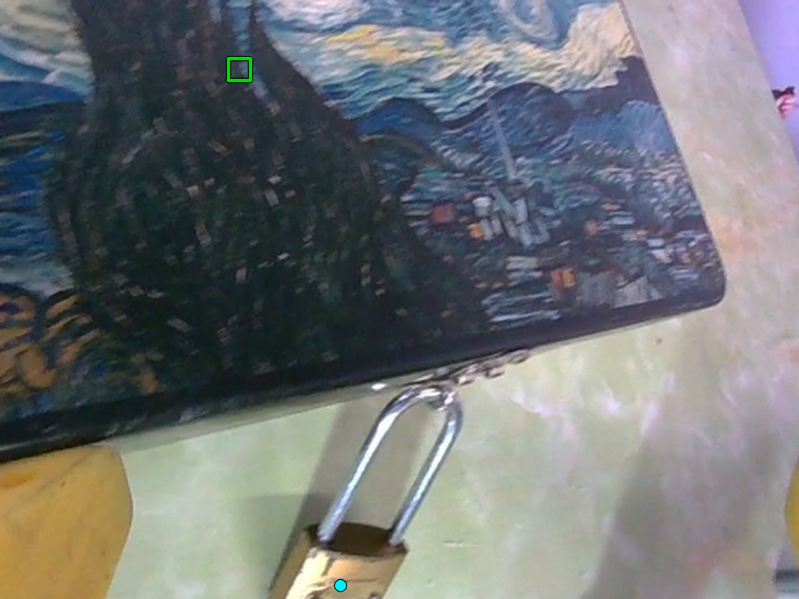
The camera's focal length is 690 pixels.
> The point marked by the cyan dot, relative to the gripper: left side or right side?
Left
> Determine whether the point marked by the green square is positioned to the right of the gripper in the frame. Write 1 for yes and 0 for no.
0
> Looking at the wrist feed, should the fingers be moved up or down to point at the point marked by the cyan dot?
Down
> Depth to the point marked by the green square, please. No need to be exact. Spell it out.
Thirteen centimetres
